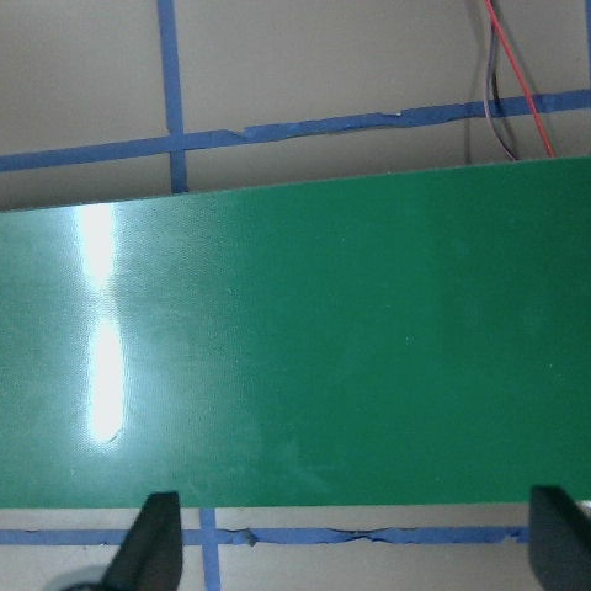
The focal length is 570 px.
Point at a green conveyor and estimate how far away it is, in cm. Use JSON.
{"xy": [461, 335], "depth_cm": 25.4}
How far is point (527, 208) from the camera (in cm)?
24.6
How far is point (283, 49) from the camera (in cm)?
32.5
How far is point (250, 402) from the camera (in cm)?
26.8
